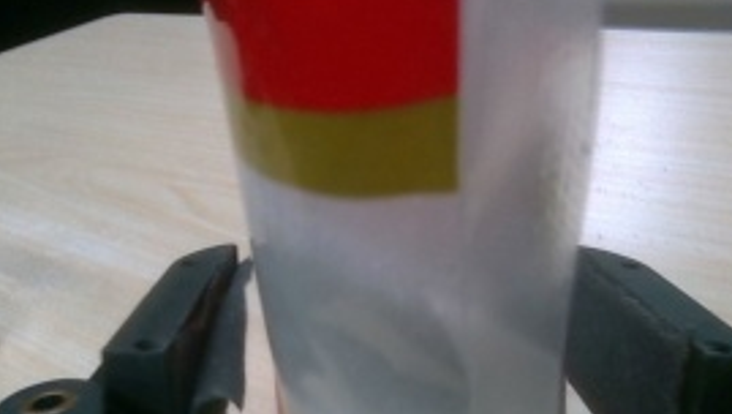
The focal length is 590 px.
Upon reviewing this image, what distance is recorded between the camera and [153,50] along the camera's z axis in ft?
1.913

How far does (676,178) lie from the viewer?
29.1 cm

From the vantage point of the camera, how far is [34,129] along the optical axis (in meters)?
0.437

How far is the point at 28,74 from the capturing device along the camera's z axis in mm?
560

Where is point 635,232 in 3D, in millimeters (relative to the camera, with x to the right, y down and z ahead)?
(115, 11, 257)

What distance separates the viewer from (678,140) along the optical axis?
0.322m

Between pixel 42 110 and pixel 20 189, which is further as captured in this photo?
pixel 42 110

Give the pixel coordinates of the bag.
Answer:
(412, 257)

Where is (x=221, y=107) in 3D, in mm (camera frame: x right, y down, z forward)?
(-106, -72, 434)

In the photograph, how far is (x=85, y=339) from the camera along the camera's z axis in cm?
23.3

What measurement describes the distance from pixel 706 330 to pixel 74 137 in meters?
0.427

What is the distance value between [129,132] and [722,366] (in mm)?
409

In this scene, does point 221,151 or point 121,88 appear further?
point 121,88

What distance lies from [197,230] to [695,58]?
1.147 ft

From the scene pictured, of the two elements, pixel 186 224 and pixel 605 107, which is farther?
pixel 605 107

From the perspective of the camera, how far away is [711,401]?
68 mm

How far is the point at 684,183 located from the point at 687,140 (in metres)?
0.047

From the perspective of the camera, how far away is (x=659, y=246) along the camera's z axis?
0.248 m
